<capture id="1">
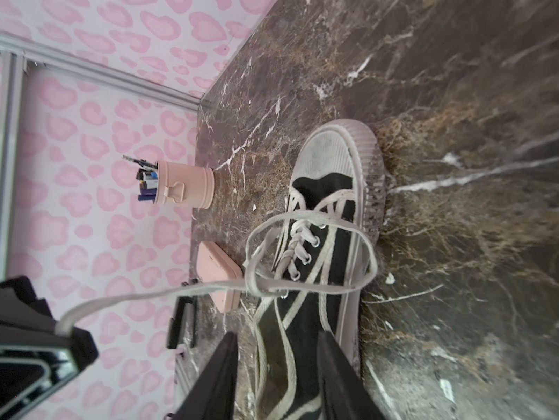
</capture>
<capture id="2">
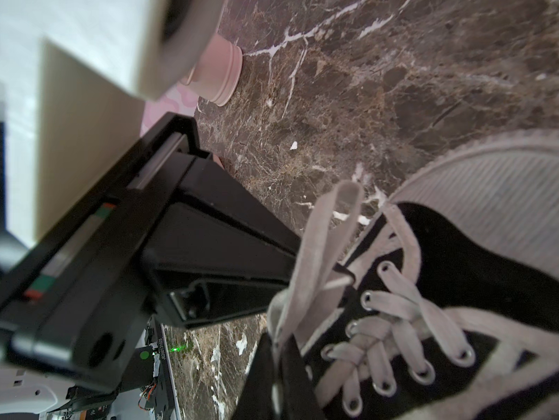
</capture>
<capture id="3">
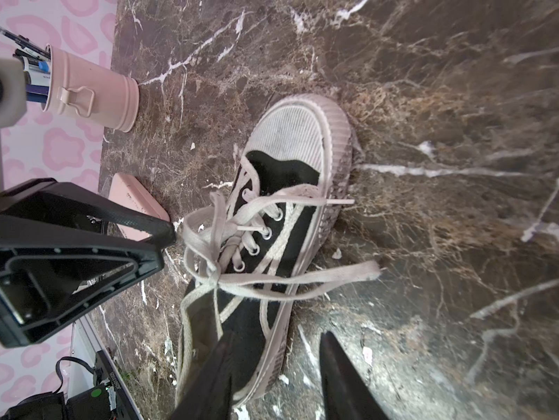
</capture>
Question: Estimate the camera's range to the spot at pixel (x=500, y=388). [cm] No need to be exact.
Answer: Roughly 13 cm.

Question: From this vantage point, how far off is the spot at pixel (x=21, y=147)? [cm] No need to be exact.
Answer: Roughly 49 cm.

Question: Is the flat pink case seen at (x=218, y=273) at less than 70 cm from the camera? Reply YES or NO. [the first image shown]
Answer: YES.

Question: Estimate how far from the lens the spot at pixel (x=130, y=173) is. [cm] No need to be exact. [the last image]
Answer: Roughly 43 cm.

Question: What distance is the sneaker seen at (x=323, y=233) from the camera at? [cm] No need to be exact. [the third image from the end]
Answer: Roughly 18 cm.

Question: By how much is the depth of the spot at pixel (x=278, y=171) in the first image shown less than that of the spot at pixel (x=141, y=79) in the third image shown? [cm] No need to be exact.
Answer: 9 cm.

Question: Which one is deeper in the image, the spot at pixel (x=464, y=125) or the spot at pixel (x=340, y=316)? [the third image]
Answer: The spot at pixel (x=340, y=316).

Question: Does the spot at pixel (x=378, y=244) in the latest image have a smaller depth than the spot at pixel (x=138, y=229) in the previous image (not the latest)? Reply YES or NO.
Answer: NO.

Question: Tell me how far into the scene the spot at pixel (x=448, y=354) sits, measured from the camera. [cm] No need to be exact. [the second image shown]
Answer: Roughly 9 cm.

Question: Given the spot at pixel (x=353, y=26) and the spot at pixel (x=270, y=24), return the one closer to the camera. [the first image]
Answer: The spot at pixel (x=353, y=26).

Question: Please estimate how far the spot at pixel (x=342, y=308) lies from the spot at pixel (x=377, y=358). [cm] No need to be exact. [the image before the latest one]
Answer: Roughly 3 cm.

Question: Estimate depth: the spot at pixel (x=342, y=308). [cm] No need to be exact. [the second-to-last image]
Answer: Roughly 12 cm.

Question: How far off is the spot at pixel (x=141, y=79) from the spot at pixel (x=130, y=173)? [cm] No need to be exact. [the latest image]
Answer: Roughly 16 cm.

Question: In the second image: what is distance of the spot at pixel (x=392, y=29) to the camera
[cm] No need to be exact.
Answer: Roughly 18 cm.

